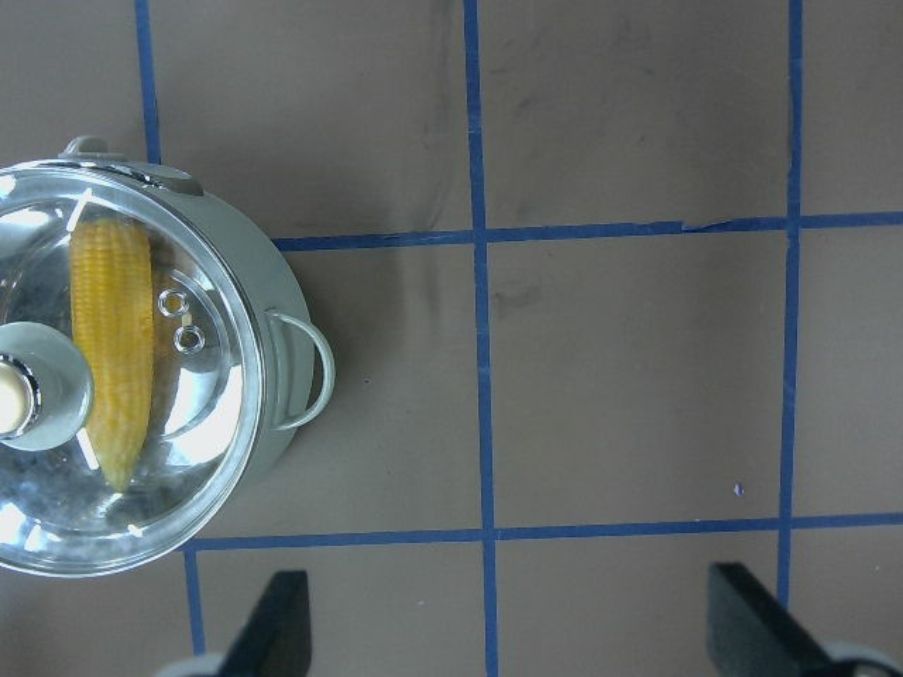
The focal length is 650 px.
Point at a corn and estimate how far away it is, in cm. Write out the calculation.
Position in the image: (110, 289)
Endpoints: (109, 219), (117, 489)
Apparent size = sqrt((117 - 109)^2 + (489 - 219)^2) = 270 px
Actual size: about 17.5 cm
Distance = focal length * actual size / apparent size = 650 * 17.5 / 270 = 42.1 cm
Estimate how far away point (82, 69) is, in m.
0.484
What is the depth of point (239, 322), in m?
0.376
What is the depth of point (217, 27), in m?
0.479
